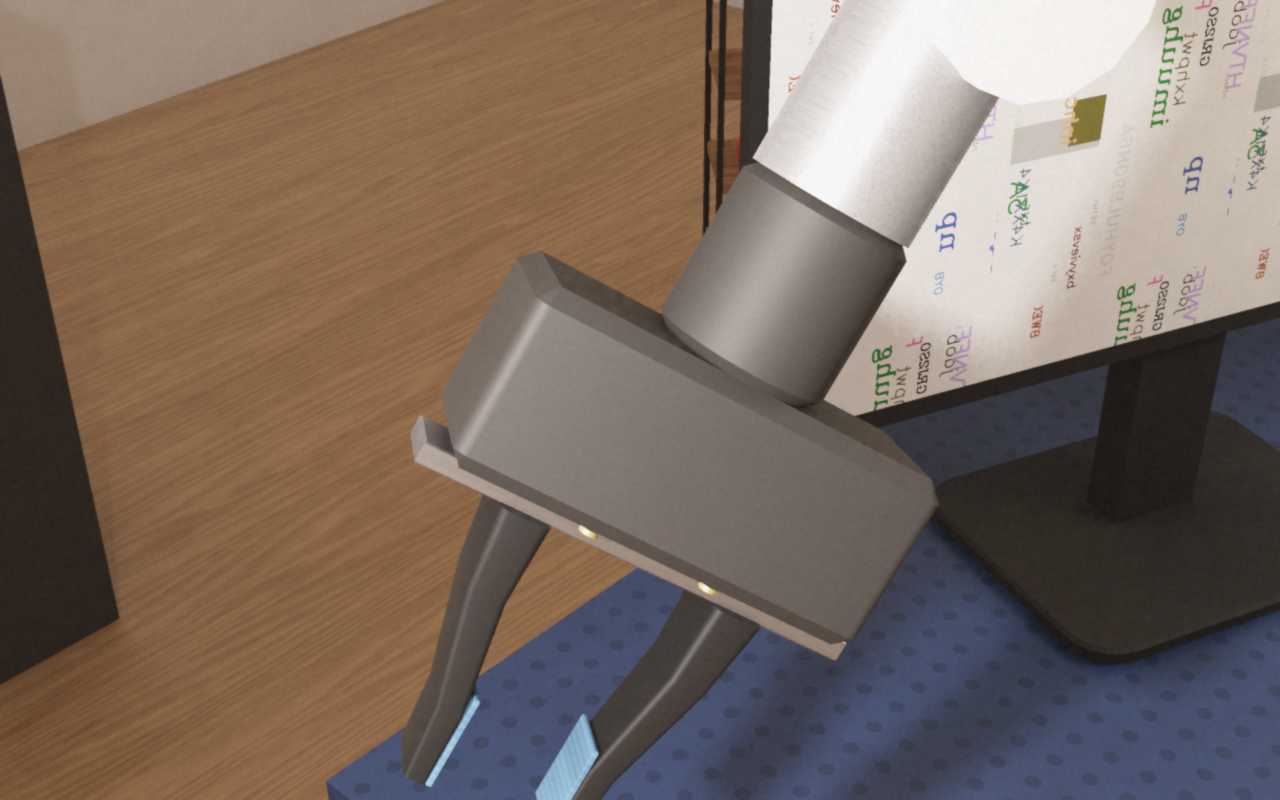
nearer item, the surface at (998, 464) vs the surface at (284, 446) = The surface at (998, 464).
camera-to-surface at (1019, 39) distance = 37.4 cm.
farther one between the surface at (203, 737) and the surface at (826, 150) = The surface at (203, 737).
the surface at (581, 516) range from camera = 39.7 cm.
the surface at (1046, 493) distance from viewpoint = 97.0 cm.
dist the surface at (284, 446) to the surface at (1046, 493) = 194.1 cm.
